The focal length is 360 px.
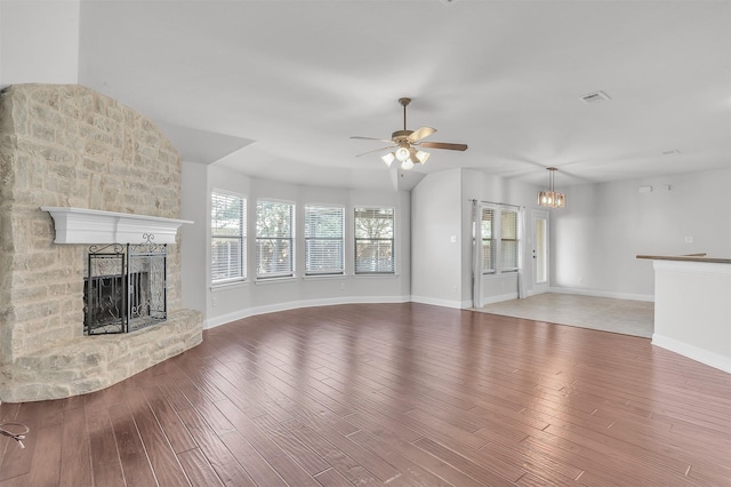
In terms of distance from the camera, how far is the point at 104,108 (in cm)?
376

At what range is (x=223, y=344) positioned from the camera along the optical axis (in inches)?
181

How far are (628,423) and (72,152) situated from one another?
5.19 metres

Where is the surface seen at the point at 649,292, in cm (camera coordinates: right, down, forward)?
(616, 105, 788)

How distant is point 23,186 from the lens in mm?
3051

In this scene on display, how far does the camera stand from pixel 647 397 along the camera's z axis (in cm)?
304

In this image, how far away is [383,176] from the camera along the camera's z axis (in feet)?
24.2

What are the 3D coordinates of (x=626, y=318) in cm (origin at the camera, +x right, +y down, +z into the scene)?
(444, 127, 618)

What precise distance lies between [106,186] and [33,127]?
80 cm

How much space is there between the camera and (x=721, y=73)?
123 inches

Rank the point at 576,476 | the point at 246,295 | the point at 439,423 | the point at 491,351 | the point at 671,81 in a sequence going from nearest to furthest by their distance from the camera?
the point at 576,476 → the point at 439,423 → the point at 671,81 → the point at 491,351 → the point at 246,295

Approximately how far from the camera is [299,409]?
2.80 m

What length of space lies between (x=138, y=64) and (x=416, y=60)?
225cm

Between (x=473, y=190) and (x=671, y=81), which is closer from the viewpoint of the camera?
(x=671, y=81)

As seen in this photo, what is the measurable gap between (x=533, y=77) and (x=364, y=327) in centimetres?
392

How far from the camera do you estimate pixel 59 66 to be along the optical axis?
2.79 m

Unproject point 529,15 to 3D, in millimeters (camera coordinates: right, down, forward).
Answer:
(1050, -1460, 2326)

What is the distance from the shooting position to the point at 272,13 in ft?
7.59

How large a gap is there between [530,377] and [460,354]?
87 cm

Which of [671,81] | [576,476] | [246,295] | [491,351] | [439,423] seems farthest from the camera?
[246,295]

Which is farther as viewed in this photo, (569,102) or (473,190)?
(473,190)

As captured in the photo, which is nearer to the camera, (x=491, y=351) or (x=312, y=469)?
(x=312, y=469)

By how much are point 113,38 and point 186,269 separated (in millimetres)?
3172
